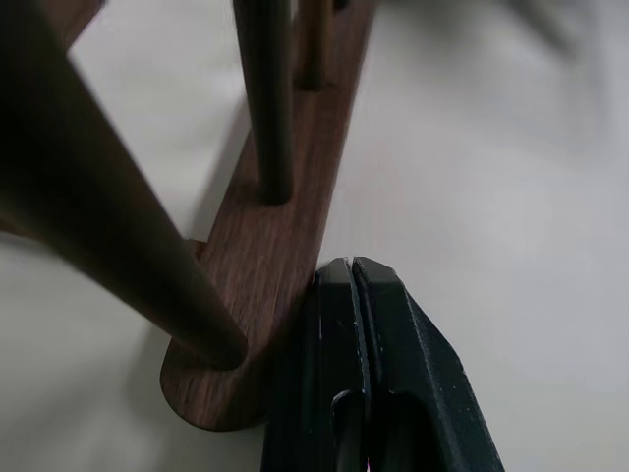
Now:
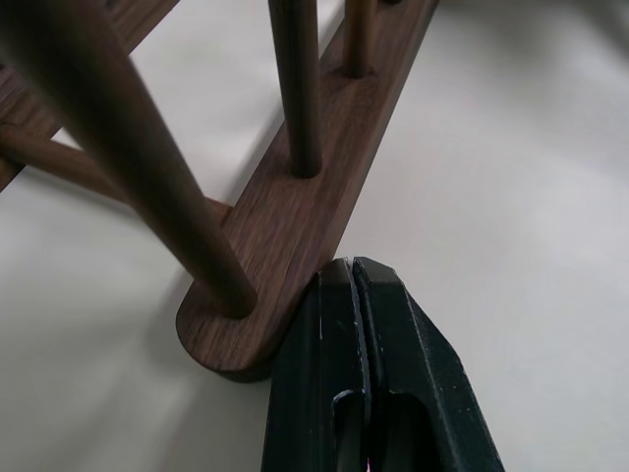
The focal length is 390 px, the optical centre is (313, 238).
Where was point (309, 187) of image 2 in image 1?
moved
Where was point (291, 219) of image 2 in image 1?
moved
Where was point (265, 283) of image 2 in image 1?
moved
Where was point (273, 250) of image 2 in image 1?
moved
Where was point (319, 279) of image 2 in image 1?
on the gripper
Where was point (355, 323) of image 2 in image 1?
on the gripper
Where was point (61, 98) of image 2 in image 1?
on the gripper
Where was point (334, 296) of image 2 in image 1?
on the gripper
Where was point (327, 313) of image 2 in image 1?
on the gripper
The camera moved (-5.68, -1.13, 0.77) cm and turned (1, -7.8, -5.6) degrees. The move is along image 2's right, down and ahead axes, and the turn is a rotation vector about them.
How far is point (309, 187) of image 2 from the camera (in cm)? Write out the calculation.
Same point in image 1: it moved, so can't triangulate
Depth by eye ≈ 9.7 cm
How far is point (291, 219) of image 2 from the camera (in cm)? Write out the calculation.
Same point in image 1: it moved, so can't triangulate
Depth by eye ≈ 9.3 cm
